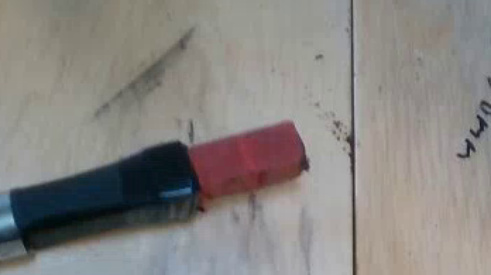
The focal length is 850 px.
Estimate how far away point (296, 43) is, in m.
0.402
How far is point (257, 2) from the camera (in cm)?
41.2
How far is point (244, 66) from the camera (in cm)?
39.3
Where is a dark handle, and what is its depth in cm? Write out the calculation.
Pixel: (148, 186)
Edge pixels: (16, 221), (197, 176)
Span in the image = sqrt((197 - 16)**2 + (221 - 176)**2) = 187 px
Actual span ~ 7.1 cm
Depth = focal length * actual span / span in the image = 850 * 7.1 / 187 = 32.3 cm
